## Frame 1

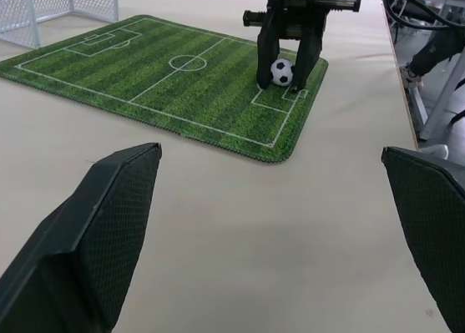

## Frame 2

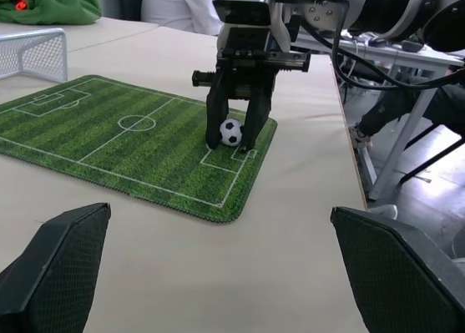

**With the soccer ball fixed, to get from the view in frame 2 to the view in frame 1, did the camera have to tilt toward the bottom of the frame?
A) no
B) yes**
B

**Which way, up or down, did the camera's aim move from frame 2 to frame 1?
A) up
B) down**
B

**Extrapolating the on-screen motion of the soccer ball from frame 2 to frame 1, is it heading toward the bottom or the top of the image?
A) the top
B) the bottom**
A

